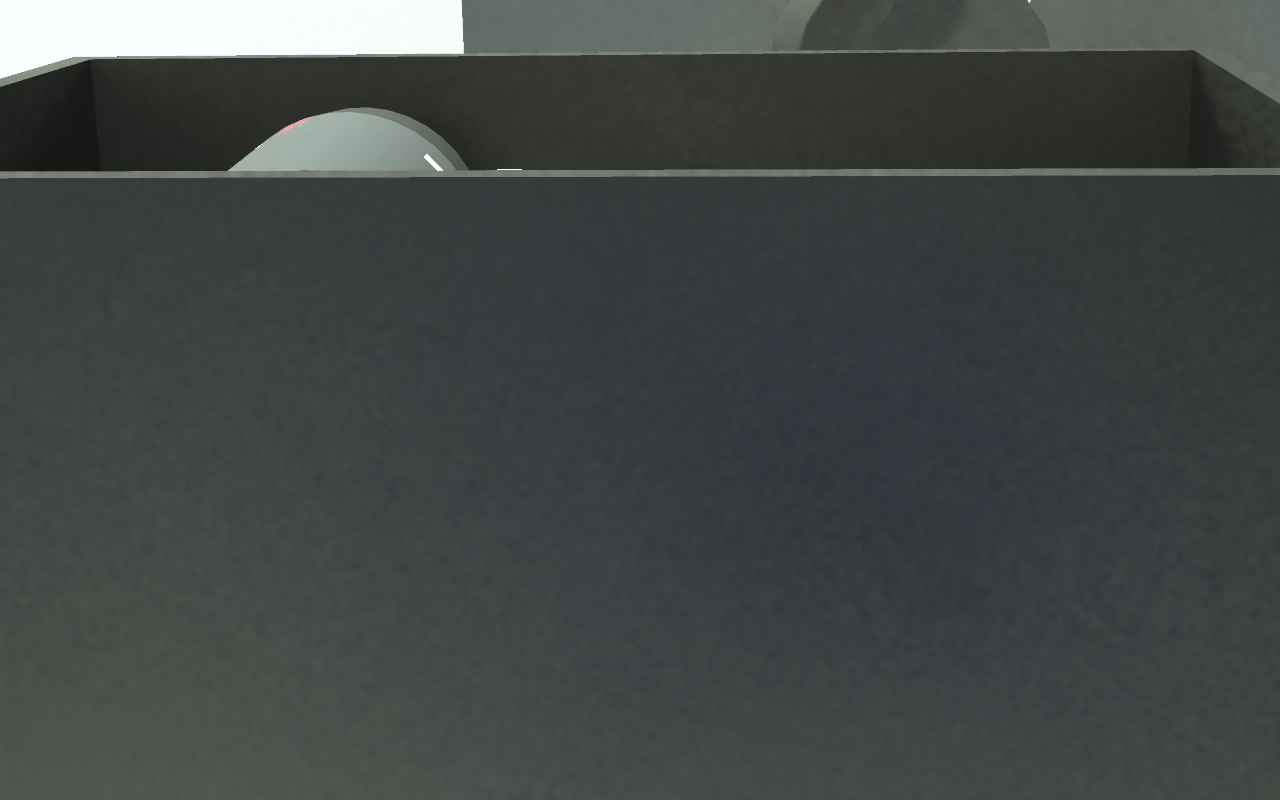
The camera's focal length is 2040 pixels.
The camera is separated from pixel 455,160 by 50.7 cm.
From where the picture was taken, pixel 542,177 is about 34.0 cm away.
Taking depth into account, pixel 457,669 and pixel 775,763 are 5.9 cm apart.
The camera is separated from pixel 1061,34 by 106.8 cm.
